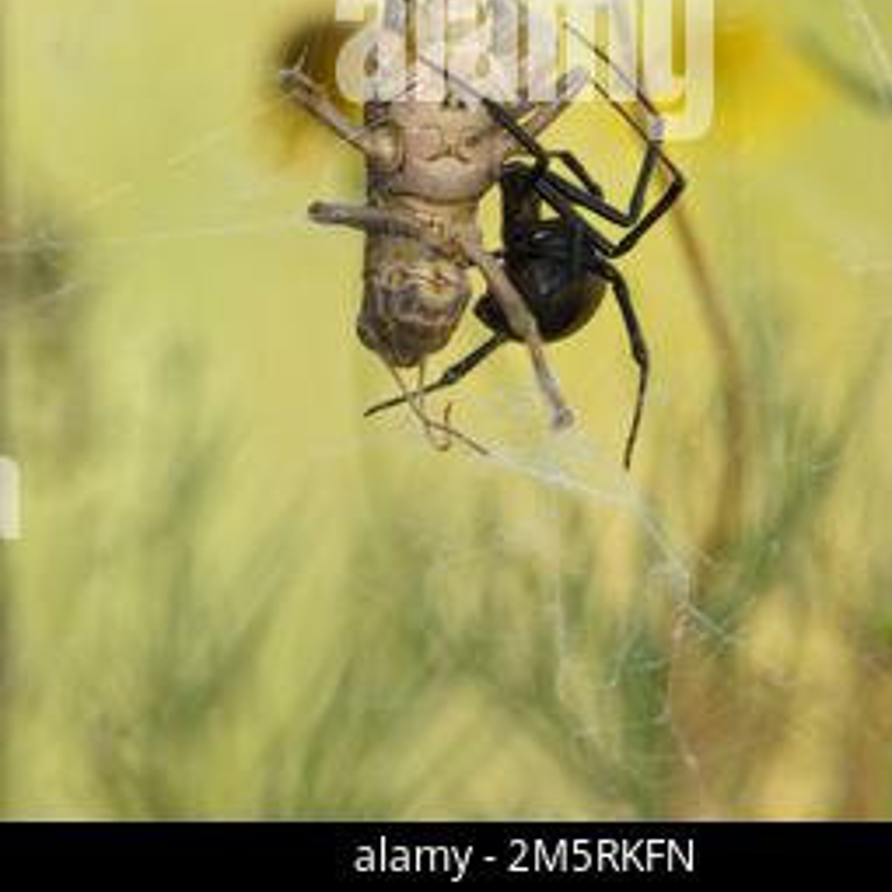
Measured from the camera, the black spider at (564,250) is 23.3 centimeters away.
